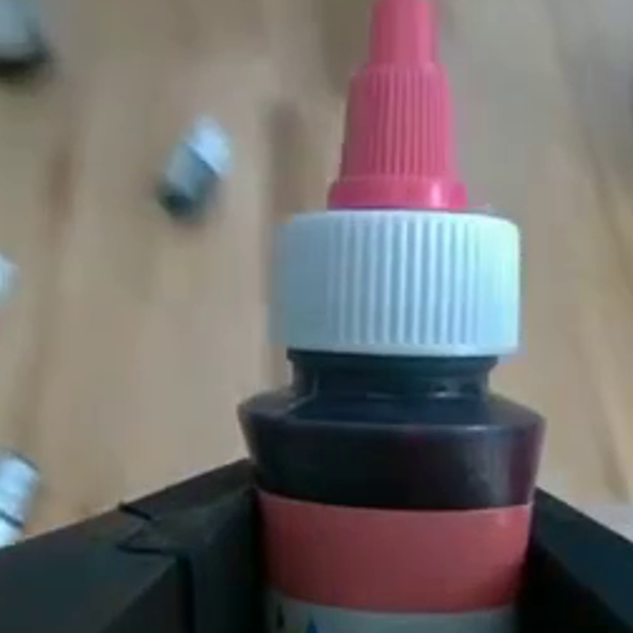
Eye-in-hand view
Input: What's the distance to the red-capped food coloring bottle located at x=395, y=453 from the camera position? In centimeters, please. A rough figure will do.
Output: I'd say 8cm.
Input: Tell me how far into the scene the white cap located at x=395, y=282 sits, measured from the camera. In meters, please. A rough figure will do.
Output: Maybe 0.08m.
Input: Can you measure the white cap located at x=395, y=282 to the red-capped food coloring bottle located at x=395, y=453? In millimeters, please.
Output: Best guess: 17mm.
